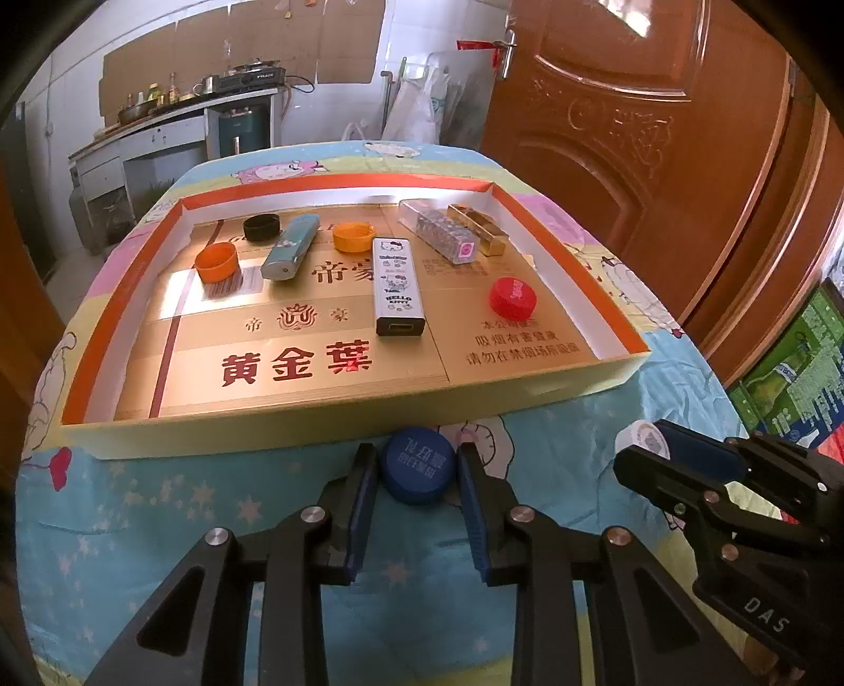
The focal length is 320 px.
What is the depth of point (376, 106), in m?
1.437
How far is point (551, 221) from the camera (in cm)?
32.5
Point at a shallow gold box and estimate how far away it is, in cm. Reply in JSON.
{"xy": [370, 417], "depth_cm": 11.8}
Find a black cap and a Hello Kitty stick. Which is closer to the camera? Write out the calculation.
Black cap: at (261, 228), depth ~ 20.5 cm
Hello Kitty stick: at (397, 288), depth ~ 17.2 cm
Depths: 17.2 < 20.5
Closer to the camera: Hello Kitty stick
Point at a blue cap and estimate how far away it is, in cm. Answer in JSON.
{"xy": [418, 471], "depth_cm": 11.3}
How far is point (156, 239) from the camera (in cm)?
16.7
